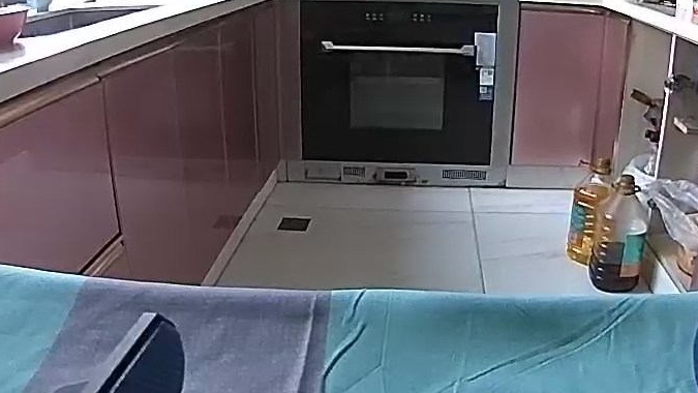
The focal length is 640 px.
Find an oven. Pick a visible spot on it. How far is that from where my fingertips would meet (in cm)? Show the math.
Where the fingertips would meet: pixel (435, 301), depth ≈ 13.1 cm
Oven: pixel (406, 76), depth ≈ 239.4 cm
Ahead = object depth − fingertip depth = 239.4 − 13.1 = 226.3 cm
Right of the fingertips ≈ -11.3 cm
Down from the fingertips ≈ -25.9 cm
Distance = √(ahead² + right² + down²) = √(226.3² + (-11.3)² + (-25.9)²) = 228.1 cm
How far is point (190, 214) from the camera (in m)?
1.473
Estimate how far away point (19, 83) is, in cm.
72.4
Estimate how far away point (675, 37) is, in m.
1.701
